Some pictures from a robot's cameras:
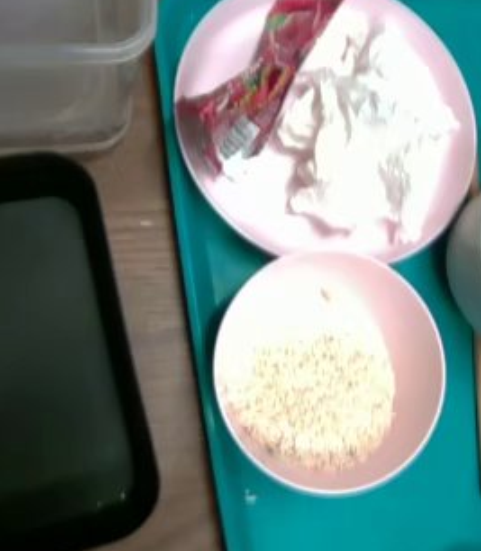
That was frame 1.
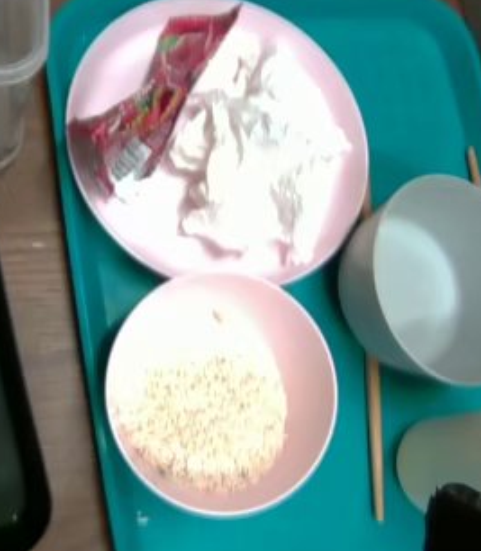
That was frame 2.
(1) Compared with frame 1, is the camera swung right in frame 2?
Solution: Yes.
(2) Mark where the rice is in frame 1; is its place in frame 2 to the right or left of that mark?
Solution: Left.
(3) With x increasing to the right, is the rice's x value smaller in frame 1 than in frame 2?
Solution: No.
